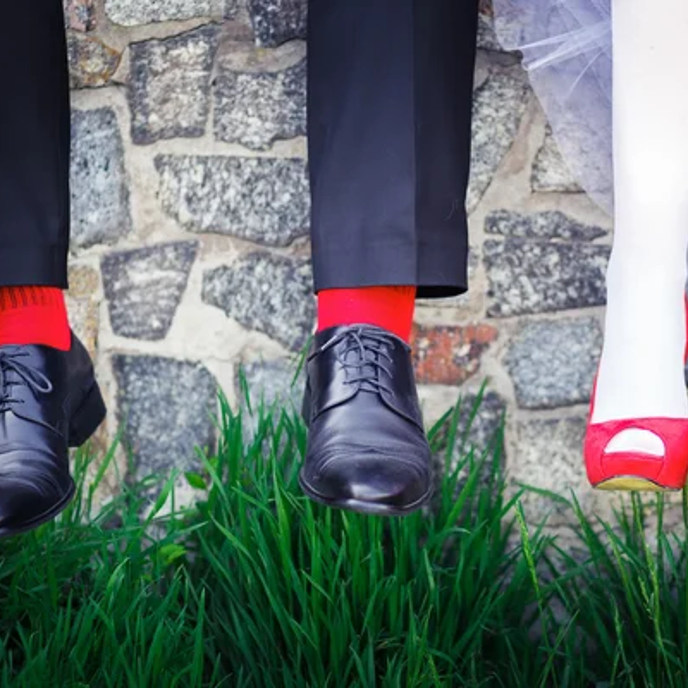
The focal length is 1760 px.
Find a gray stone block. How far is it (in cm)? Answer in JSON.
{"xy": [238, 196], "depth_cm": 174.5}
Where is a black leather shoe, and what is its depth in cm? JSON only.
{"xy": [19, 439], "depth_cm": 146.0}
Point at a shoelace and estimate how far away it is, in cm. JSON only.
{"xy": [4, 379], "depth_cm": 147.7}
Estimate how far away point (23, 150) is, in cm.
146.0
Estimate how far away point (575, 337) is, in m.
1.735
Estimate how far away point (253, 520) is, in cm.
161.3
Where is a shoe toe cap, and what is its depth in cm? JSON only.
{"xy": [4, 496], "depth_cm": 141.3}
